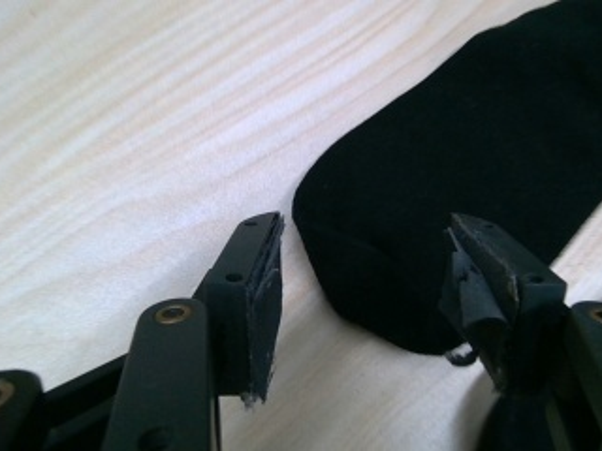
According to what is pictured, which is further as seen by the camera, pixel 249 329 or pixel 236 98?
pixel 236 98

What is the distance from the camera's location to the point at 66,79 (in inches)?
6.18

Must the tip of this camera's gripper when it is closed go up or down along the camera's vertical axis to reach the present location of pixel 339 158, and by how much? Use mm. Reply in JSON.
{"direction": "up", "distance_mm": 31}

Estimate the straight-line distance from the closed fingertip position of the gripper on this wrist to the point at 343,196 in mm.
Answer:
36

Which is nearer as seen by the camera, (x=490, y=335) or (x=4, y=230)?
(x=490, y=335)

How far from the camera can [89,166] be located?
5.73 inches

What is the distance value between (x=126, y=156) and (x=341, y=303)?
0.091m

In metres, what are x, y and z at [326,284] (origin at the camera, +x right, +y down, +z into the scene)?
(0.009, 0.019, 0.133)

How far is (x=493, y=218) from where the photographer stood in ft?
0.449

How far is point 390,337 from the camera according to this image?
0.129 m

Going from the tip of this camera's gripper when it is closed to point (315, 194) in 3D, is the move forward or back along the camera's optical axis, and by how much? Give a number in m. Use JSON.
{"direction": "forward", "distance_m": 0.032}

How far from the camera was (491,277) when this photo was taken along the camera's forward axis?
0.258 feet

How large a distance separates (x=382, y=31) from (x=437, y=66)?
2.8 centimetres

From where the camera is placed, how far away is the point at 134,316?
0.425ft

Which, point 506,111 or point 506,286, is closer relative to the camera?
point 506,286

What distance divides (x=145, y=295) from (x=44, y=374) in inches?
1.37

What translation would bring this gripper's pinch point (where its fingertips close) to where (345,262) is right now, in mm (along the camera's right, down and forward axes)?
(-3, 6, 24)

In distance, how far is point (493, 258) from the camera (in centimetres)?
7.8

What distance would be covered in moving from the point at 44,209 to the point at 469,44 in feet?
0.579

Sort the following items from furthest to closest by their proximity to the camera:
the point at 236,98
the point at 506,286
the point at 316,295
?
the point at 236,98, the point at 316,295, the point at 506,286

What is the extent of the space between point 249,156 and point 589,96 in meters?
0.141

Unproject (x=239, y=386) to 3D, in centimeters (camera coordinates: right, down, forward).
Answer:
(-1.1, 2.9, 7.5)

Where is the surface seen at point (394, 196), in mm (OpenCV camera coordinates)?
(33, -10, 140)

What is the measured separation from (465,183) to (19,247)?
0.151 meters

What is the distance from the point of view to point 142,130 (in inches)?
5.95

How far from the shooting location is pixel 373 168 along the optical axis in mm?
148

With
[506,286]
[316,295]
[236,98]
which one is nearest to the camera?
[506,286]
